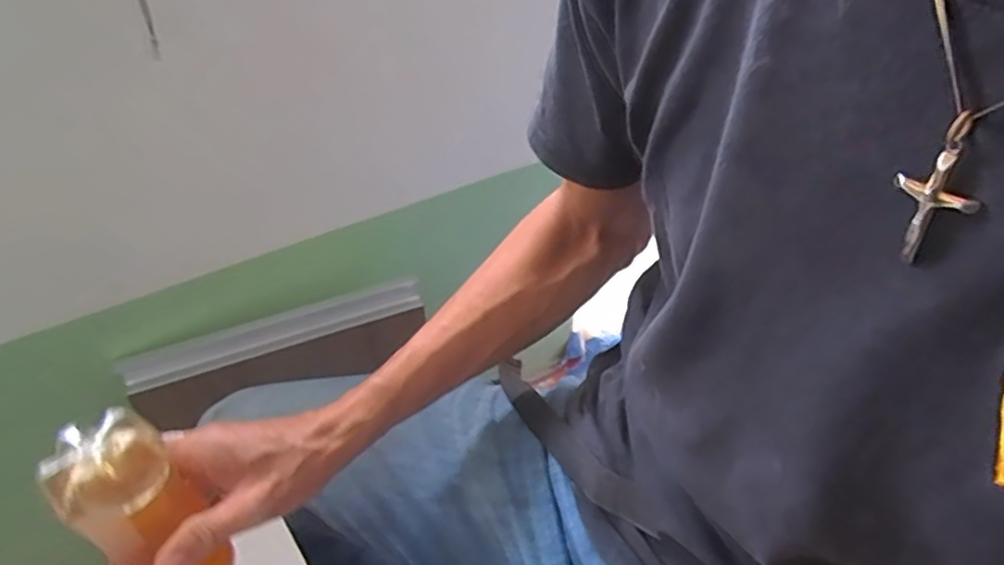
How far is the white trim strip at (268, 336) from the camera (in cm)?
74.9
